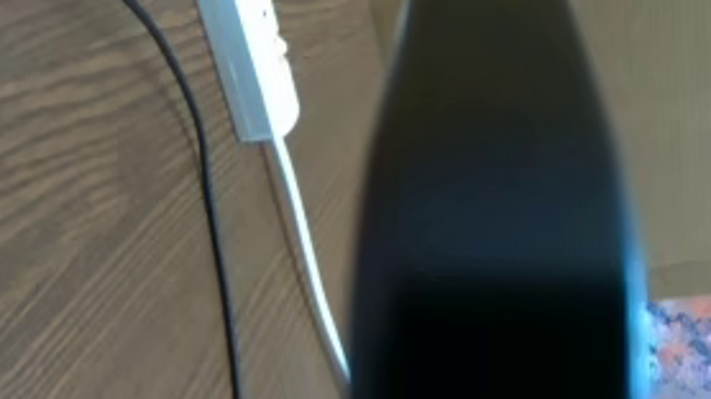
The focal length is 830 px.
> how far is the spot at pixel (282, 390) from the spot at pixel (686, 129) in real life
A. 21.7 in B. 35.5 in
A
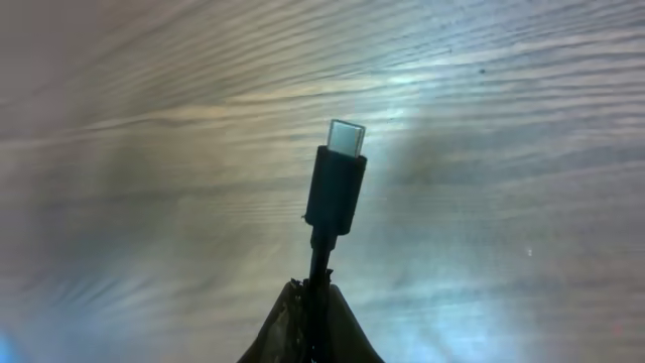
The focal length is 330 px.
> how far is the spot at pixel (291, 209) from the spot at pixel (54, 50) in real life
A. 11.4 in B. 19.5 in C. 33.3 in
A
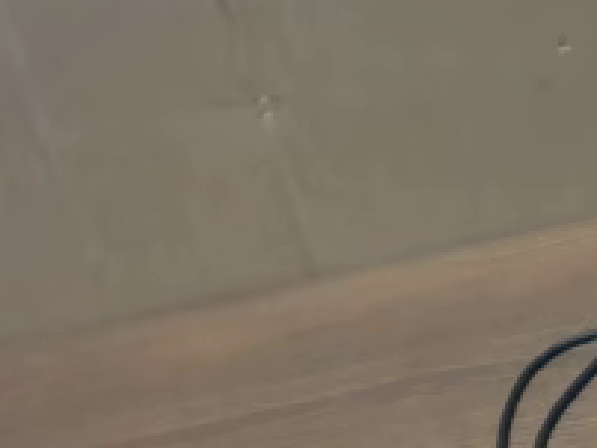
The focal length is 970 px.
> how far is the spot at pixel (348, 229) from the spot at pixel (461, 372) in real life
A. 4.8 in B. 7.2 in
B
